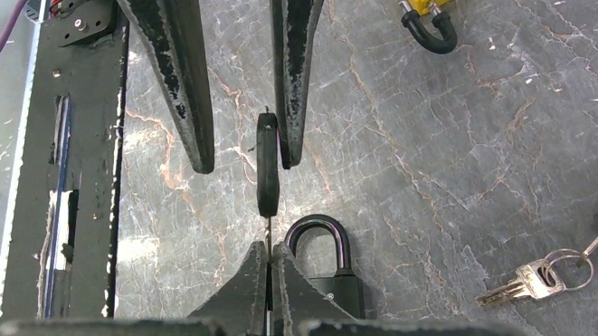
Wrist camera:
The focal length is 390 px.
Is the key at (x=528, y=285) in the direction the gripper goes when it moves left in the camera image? no
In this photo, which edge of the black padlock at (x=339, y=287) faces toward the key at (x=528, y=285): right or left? right
